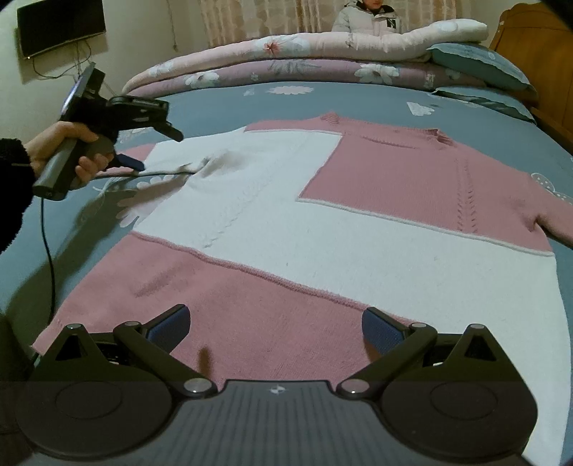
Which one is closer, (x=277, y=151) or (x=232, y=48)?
(x=277, y=151)

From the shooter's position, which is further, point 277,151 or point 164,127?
point 277,151

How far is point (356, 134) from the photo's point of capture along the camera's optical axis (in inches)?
15.21

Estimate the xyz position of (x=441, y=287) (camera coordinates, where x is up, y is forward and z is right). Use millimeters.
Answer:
(-31, 171, 122)

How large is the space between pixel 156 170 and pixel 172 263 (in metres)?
0.232

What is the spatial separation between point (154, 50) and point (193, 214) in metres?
2.560

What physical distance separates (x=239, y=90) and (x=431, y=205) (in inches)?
32.41

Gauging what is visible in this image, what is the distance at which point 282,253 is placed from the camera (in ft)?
0.710

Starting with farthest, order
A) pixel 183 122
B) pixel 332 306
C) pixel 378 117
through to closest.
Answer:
pixel 183 122, pixel 378 117, pixel 332 306

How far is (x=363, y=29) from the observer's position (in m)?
1.090

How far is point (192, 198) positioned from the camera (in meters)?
0.297

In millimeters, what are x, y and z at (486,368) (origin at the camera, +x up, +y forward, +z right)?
(-33, 49, 56)

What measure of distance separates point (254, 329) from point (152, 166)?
0.351 m

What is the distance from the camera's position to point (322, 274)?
196 mm

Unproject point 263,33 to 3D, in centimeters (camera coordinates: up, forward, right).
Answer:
(198.3, 191.5, -13.1)

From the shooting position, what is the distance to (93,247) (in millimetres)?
264

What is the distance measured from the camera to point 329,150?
1.141ft

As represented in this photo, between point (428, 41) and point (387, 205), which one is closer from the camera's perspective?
point (387, 205)

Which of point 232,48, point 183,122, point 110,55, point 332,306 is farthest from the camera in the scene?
point 110,55

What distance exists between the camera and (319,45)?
0.795 m

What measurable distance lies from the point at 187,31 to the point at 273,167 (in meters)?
2.894

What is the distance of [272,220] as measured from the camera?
0.816ft

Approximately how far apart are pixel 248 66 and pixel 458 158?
96.1cm
